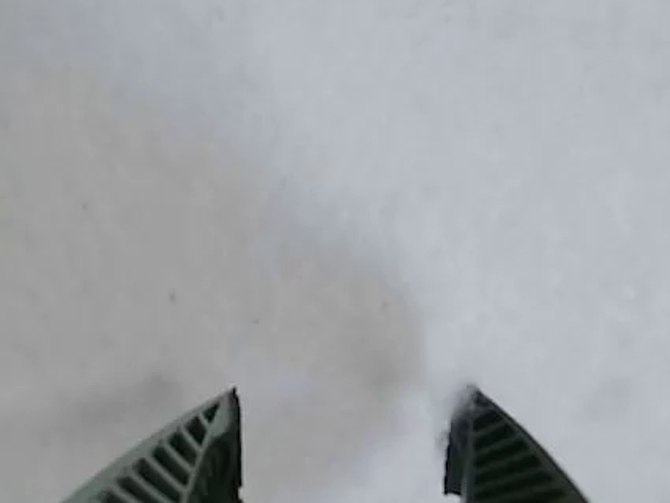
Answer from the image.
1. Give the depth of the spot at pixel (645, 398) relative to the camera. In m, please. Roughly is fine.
Maybe 0.15 meters.
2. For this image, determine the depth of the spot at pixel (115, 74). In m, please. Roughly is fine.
About 0.13 meters from the camera.
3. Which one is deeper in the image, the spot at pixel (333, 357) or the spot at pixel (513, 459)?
The spot at pixel (333, 357), I'd say.
